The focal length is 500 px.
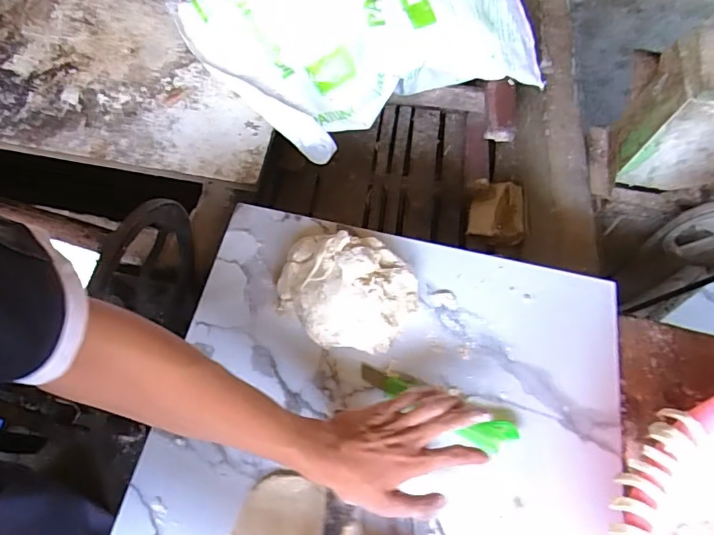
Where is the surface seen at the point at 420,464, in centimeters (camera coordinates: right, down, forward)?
(5.6, 18.0, 48.3)

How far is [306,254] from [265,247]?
64 mm

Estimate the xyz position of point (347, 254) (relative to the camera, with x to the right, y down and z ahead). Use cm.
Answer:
(-1.2, -1.6, 56.2)

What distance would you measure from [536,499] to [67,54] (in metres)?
1.154

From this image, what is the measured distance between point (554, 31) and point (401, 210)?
0.543 metres

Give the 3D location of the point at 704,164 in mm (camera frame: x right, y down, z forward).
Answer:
(563, -171, 868)

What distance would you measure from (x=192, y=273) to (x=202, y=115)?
1.072 feet

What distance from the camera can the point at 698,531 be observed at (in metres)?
0.550

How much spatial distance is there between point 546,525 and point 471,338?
19.6 centimetres

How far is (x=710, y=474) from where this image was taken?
22.20 inches

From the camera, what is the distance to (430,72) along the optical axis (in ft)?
3.235

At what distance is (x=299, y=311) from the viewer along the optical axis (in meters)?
0.574

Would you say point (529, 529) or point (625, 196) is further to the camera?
point (625, 196)

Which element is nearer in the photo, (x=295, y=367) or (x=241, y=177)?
(x=295, y=367)

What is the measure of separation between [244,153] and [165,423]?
25.92 inches

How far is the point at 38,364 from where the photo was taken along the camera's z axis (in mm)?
286

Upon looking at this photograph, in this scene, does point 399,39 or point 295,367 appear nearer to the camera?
point 295,367

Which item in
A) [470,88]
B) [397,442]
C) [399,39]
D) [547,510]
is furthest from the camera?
[470,88]

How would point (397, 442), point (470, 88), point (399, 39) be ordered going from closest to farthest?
1. point (397, 442)
2. point (399, 39)
3. point (470, 88)

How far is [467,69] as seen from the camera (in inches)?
38.18

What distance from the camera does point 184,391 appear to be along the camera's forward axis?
1.189 feet

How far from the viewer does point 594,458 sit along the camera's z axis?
0.564 metres

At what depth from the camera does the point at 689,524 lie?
1.816 ft
